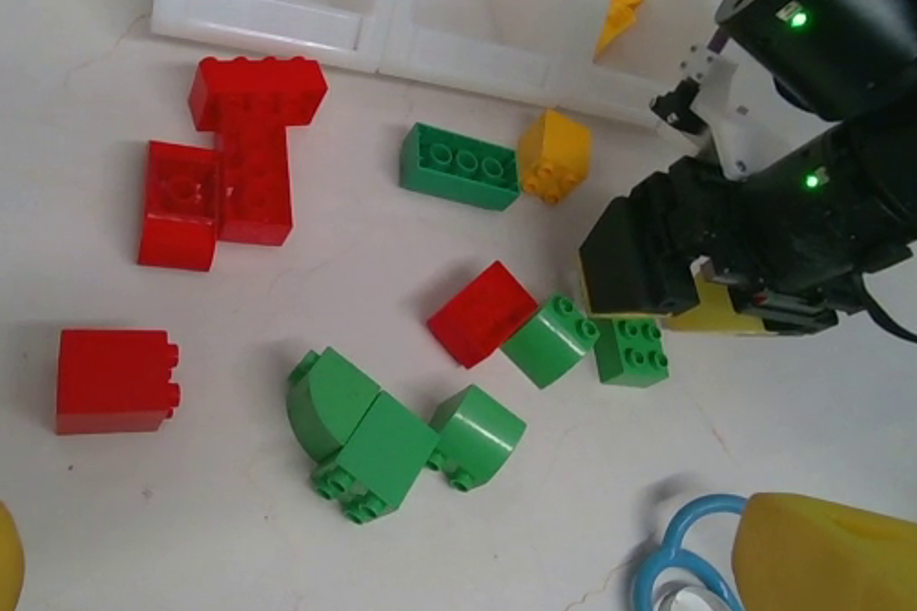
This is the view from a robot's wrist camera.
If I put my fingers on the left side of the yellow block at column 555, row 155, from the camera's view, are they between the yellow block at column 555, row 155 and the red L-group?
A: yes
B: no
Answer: A
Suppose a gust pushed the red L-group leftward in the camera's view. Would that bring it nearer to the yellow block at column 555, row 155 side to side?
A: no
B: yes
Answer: A
